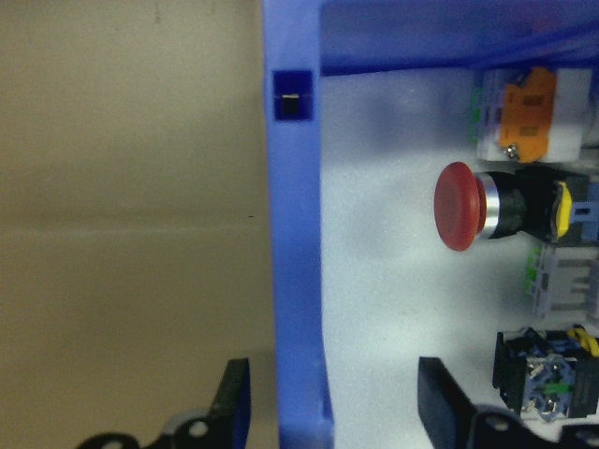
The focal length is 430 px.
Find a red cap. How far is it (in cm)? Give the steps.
Pixel: (460, 208)
Edges: (460, 162), (460, 250)
Size in pixels = 250 - 162 = 88 px
Actual size ≈ 3.8 cm
Depth = focal length × actual size / size in pixels = 430 × 3.8 / 88 = 18.6 cm
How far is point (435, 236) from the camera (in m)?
0.219
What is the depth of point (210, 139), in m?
0.218
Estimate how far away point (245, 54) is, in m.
0.210
